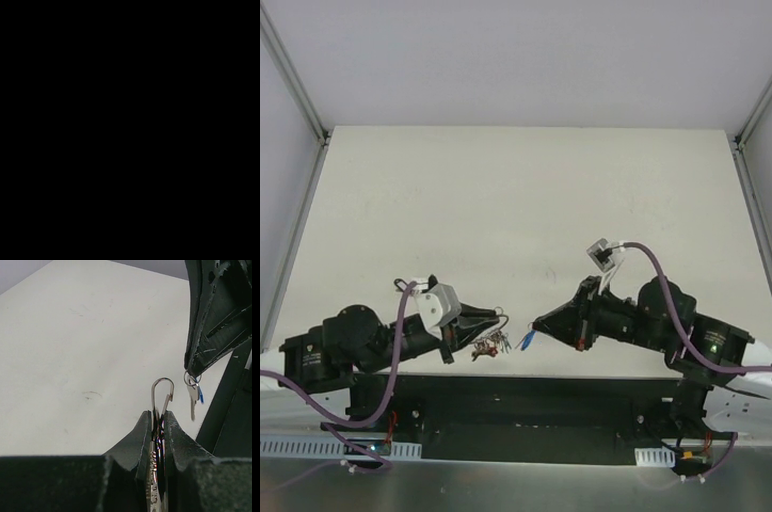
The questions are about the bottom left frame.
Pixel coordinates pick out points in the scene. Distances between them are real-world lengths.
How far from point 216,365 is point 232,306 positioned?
329mm

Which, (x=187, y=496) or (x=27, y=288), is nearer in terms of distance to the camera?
(x=187, y=496)

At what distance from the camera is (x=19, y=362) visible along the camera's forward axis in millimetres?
571

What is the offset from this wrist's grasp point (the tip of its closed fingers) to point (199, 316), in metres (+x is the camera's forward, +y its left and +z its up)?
(0.040, -0.039, 0.080)

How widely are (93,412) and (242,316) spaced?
34.3 cm

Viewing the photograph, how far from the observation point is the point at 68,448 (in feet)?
1.408

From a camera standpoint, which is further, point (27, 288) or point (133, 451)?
point (27, 288)

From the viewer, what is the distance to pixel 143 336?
574 millimetres

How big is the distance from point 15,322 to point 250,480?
0.726 meters

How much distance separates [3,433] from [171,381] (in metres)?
0.341

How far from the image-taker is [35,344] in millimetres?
601

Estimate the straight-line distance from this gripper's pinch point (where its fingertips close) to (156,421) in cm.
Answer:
2.8

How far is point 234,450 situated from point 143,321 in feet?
1.289

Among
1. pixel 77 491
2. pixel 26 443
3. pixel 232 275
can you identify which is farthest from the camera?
pixel 26 443

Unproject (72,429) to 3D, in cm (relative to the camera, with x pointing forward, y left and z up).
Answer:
(45.1, 9.8, -8.2)

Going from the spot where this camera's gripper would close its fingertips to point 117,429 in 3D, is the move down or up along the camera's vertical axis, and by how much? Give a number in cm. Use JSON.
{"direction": "down", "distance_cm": 6.3}

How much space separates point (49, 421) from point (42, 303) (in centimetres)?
39.5

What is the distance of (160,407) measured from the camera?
0.453 m

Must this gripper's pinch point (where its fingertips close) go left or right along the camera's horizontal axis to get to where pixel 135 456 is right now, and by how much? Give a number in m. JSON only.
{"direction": "left", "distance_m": 0.020}

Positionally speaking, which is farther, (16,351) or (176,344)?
(16,351)

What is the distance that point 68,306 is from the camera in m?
0.677

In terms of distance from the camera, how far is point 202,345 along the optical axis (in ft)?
0.637

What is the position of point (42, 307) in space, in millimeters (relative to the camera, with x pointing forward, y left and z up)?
(688, 231, 221)

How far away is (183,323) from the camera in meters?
0.587

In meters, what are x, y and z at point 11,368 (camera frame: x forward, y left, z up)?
(0.563, 0.256, 0.040)

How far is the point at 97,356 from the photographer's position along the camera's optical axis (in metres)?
0.553

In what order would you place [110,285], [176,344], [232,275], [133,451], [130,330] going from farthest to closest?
[110,285], [130,330], [176,344], [232,275], [133,451]
